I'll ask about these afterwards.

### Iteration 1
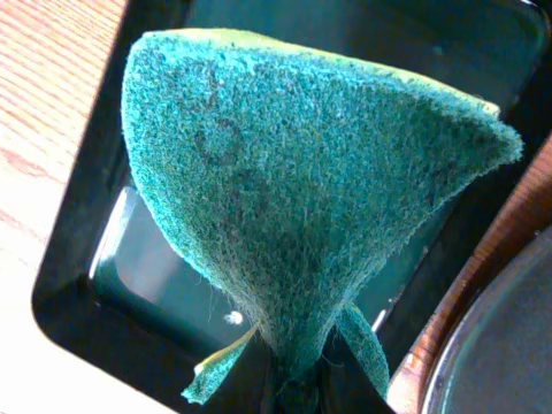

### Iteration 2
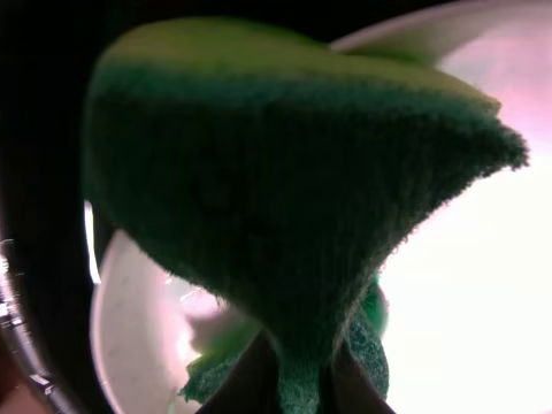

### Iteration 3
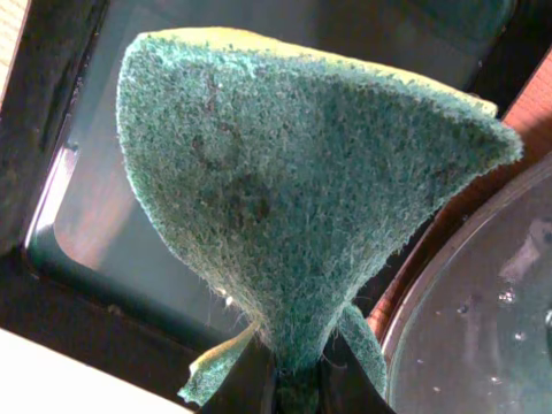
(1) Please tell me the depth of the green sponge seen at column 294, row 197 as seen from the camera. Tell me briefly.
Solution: Maybe 6.9 centimetres.
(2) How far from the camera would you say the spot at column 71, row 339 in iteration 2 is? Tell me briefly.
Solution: It's about 10.8 centimetres away.
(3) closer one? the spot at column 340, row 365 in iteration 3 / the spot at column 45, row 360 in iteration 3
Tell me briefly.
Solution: The spot at column 340, row 365 in iteration 3 is closer.
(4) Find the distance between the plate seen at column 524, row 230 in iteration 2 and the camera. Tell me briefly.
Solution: Approximately 9.9 centimetres.
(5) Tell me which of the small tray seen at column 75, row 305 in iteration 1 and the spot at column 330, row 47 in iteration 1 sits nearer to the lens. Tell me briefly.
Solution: That's the spot at column 330, row 47 in iteration 1.
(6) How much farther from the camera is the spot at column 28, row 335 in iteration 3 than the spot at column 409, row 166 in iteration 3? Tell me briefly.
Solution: Roughly 12.7 centimetres farther from the camera.
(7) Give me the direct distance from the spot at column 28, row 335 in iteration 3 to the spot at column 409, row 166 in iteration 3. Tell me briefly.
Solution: Approximately 21.0 centimetres.
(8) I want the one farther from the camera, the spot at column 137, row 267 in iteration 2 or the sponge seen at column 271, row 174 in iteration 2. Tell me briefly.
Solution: The spot at column 137, row 267 in iteration 2.
